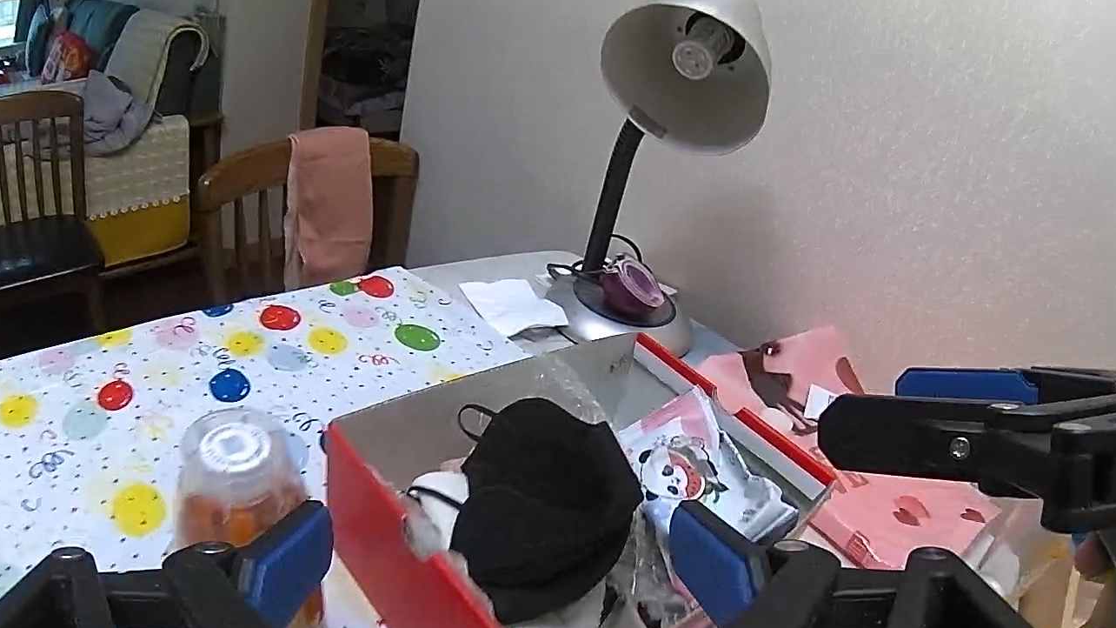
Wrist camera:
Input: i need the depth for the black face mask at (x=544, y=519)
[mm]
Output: 332 millimetres
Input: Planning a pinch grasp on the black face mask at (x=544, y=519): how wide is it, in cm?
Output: 9.0 centimetres
